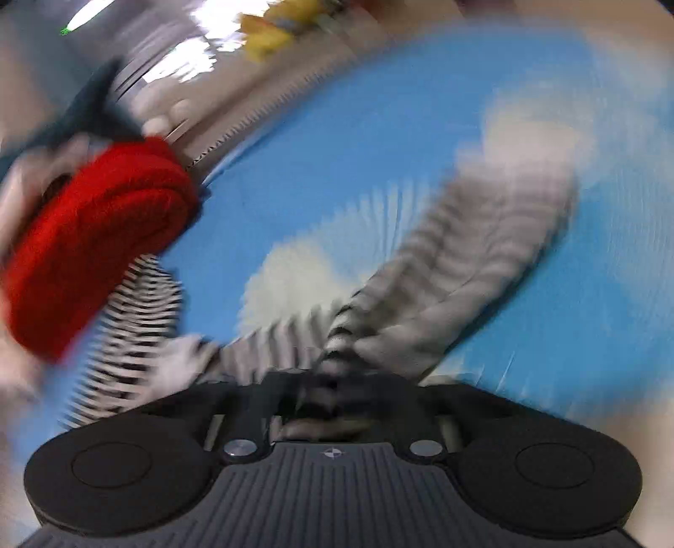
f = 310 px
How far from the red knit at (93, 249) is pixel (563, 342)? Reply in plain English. My estimate is 657 millimetres.
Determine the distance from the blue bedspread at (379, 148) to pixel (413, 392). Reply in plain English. Roughly 361 millimetres.
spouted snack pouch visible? No.
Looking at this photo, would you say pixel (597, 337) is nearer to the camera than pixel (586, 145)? Yes.
